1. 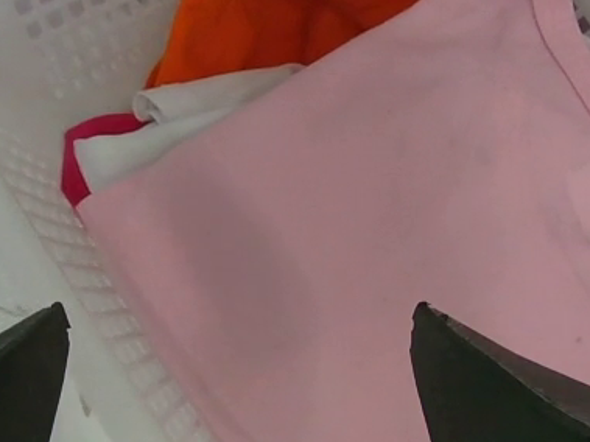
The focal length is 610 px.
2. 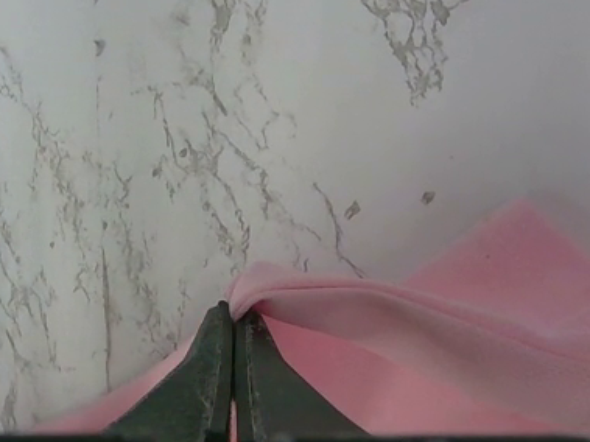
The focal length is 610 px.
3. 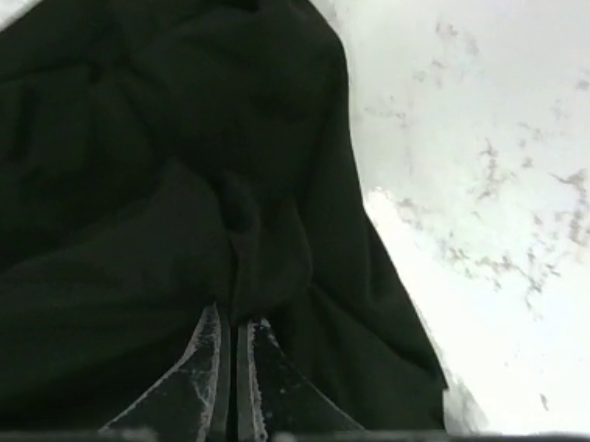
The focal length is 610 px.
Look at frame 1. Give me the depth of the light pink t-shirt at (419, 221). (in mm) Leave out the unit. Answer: 250
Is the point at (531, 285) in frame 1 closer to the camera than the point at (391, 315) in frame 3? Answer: No.
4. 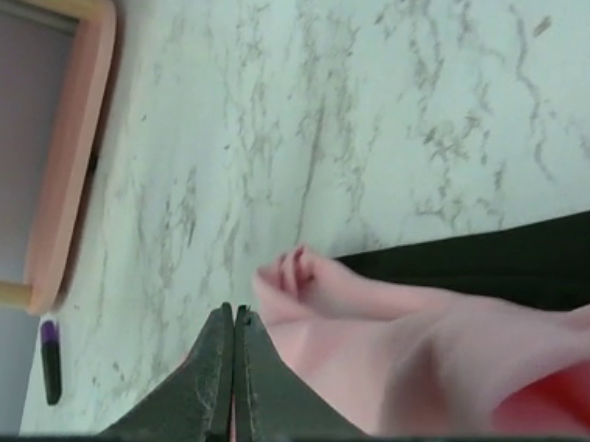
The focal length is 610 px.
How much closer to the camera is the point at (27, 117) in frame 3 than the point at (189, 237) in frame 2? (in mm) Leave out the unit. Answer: 55
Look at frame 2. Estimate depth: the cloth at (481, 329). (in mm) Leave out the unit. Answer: 190
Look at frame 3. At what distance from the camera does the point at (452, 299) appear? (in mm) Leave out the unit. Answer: 213
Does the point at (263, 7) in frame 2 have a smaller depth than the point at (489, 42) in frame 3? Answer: No.
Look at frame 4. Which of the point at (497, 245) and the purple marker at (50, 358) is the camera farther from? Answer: purple marker at (50, 358)
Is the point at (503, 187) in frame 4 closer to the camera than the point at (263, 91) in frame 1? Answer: Yes.
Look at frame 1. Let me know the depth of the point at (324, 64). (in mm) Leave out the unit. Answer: 258
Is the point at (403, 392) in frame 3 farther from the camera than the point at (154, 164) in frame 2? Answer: No.
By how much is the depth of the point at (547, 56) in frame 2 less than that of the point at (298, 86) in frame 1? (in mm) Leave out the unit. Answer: 58
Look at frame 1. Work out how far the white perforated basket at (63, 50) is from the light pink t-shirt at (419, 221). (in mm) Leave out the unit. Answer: 168
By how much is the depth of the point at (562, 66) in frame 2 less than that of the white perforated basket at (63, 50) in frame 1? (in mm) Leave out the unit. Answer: 66
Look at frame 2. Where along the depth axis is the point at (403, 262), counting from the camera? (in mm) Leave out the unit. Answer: 213
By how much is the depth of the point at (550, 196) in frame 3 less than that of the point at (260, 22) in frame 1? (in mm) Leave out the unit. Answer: 90
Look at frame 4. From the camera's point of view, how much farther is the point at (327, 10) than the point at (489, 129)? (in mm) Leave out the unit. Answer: 105
